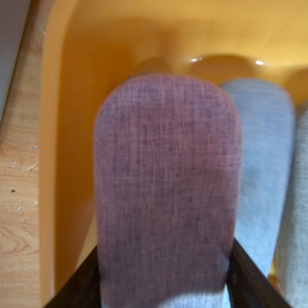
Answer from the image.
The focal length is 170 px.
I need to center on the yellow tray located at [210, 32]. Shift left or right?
right
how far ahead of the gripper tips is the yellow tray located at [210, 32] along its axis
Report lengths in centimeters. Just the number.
6.5
